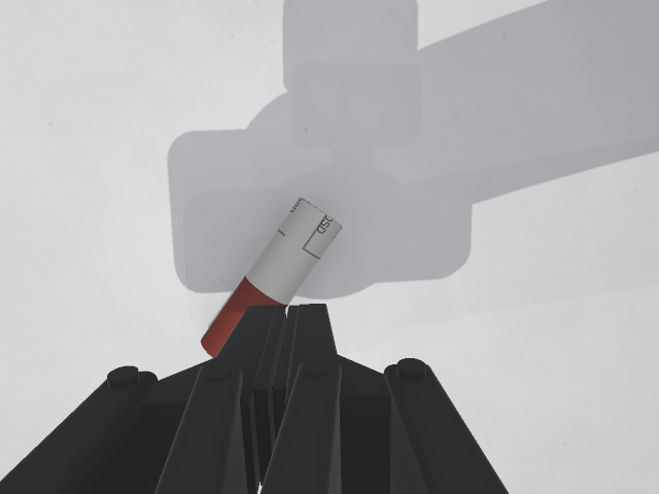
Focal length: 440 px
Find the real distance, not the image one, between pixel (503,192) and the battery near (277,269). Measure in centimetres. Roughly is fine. ~10 cm.
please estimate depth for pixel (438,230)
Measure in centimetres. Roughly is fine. ~19 cm.
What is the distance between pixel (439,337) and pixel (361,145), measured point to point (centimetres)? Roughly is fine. ~9 cm.
